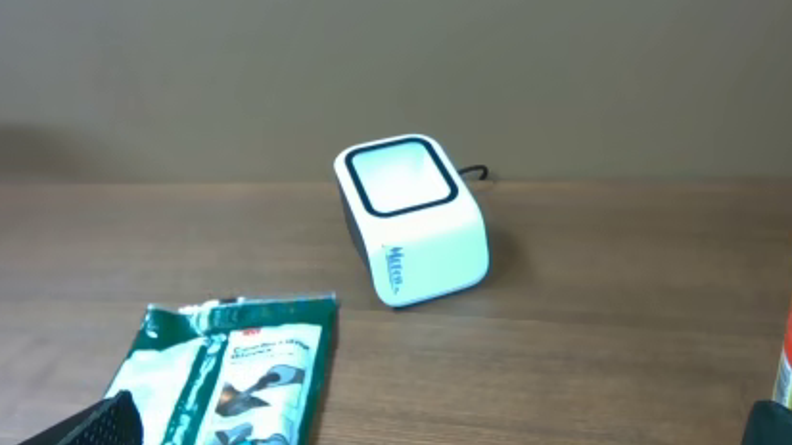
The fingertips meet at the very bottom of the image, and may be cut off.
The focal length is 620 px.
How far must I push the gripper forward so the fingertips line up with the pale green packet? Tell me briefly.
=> About 0.229 m along the axis.
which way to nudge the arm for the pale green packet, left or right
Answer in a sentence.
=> Pretty sure it's left.
